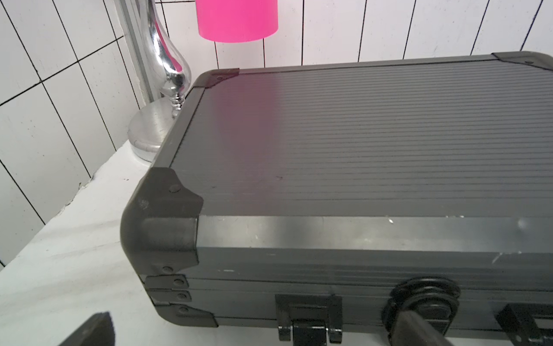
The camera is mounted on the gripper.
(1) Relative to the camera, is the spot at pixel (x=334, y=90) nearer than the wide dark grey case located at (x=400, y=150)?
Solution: No
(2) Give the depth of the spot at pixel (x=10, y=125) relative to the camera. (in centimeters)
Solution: About 26.0 centimeters
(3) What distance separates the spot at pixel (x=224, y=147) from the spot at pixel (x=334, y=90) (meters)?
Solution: About 0.107 meters
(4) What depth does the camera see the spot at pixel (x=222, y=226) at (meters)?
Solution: About 0.143 meters
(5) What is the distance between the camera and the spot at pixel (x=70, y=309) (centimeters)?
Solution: About 20.0 centimeters
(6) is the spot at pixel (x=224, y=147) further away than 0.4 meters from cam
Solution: No
